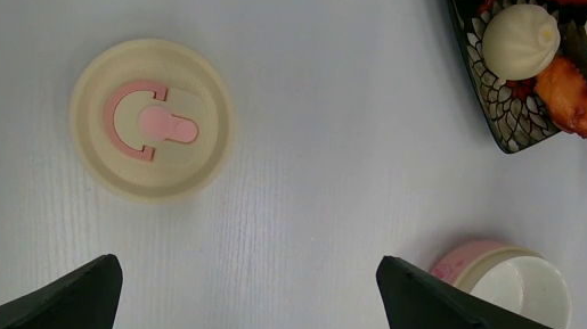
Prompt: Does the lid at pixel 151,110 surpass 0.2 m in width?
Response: No.

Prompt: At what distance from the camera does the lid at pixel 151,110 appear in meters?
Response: 0.309 m.

